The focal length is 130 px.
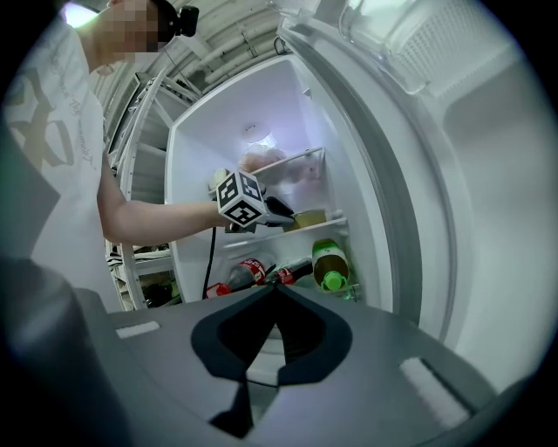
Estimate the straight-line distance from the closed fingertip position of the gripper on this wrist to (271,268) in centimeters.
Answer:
45.6

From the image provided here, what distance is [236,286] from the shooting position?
13.87 inches

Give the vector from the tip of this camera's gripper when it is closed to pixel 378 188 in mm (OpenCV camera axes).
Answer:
(106, -86, 4)

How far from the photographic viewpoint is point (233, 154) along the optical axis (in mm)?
541

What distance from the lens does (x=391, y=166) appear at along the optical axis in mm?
87

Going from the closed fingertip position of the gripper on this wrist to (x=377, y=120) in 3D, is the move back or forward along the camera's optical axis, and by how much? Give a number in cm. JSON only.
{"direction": "back", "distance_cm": 2.4}

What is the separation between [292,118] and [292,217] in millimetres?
383

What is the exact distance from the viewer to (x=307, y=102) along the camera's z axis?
0.274 meters

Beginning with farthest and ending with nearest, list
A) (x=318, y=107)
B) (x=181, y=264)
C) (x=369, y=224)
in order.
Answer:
1. (x=181, y=264)
2. (x=318, y=107)
3. (x=369, y=224)

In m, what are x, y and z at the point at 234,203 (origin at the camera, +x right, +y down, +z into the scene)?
(-0.076, -0.030, 0.217)

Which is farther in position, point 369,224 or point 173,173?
point 173,173

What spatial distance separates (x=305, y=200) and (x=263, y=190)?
14.00 inches

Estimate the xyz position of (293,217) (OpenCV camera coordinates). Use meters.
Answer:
(0.040, -0.010, 0.355)

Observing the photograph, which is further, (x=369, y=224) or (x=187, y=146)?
(x=187, y=146)

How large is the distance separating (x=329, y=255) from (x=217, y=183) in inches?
15.93

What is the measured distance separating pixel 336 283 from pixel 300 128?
56.7 centimetres

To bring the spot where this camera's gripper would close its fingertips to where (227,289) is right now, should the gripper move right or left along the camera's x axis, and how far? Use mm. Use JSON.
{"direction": "left", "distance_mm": 134}

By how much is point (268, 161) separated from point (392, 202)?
0.351 metres

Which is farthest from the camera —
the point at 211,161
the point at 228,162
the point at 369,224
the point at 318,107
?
the point at 228,162

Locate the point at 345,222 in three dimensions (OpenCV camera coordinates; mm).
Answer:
(172, 1, 316)

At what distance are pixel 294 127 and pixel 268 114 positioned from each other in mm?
126

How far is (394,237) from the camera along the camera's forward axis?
103 millimetres

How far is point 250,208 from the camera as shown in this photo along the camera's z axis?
0.230m

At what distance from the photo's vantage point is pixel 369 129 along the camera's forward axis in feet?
0.311

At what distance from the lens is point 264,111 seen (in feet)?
1.207

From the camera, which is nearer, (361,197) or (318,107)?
(361,197)

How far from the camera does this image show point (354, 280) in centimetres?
31.1
